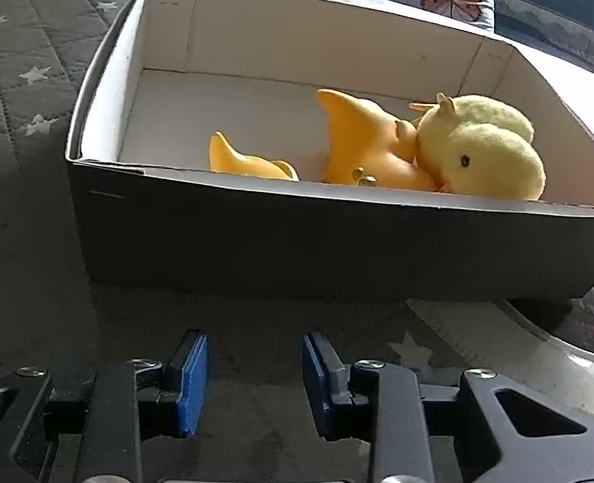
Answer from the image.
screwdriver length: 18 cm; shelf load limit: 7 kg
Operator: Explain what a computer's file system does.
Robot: It organises how files are stored, named and found on a storage device.
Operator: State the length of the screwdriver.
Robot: 18 cm
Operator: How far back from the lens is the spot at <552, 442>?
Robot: 68 mm from the camera.
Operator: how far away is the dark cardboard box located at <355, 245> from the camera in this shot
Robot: Approximately 196 mm.
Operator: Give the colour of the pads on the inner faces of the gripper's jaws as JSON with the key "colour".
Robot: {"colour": "blue"}
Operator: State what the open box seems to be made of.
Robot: Cardboard
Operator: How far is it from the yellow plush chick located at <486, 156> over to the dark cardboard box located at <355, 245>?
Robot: Around 70 mm.
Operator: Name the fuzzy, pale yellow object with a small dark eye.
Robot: A plush toy
